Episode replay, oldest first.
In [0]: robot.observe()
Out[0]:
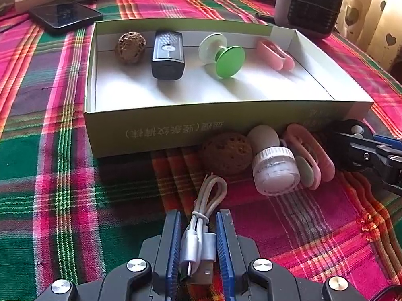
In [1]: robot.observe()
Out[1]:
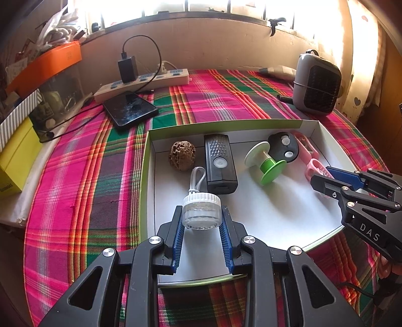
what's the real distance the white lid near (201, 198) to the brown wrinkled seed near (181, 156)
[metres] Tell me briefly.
Around 0.059 m.
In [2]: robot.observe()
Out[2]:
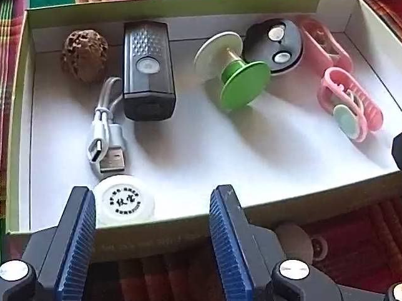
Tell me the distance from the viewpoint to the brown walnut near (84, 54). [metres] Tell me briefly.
0.209 m or so.
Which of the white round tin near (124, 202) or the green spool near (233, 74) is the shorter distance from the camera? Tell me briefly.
Going with the white round tin.
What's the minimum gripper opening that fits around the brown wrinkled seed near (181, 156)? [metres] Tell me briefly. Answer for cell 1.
Something like 0.026 m.
